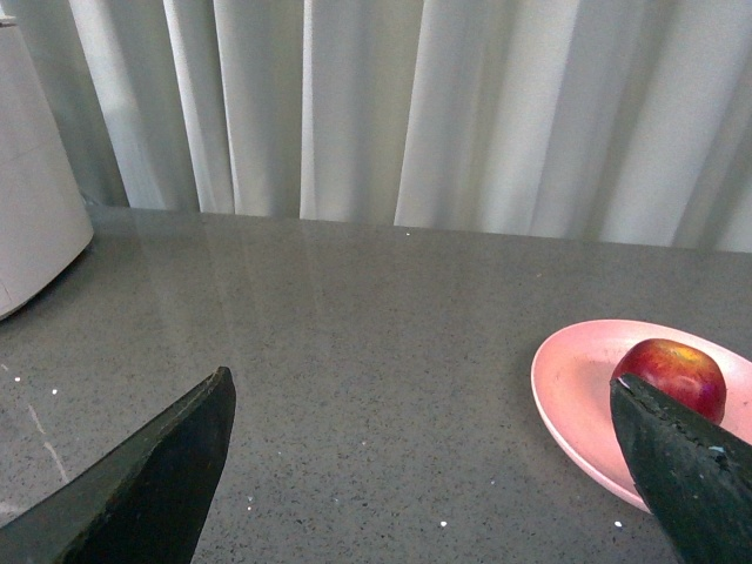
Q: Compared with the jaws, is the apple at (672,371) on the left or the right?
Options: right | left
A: right
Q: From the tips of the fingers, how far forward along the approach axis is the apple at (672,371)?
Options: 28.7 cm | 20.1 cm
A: 20.1 cm
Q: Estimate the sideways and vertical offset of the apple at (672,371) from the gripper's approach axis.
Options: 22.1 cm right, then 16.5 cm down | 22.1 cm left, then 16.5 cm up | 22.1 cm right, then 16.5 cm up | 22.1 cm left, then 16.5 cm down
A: 22.1 cm right, then 16.5 cm down
